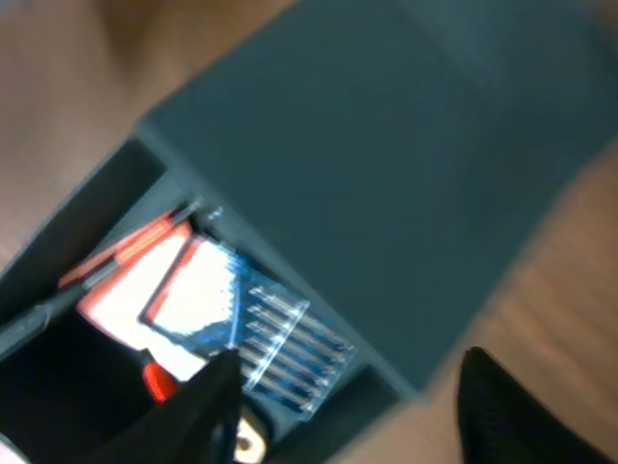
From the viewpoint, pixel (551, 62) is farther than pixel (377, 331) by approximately 0.046 metres.
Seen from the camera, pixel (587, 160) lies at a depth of 0.263 metres.
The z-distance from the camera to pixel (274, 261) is 0.206 metres.
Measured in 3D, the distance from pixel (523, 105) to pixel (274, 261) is 0.190 metres.
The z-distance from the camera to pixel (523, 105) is 0.261 metres.
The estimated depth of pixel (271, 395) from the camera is 0.289 metres.
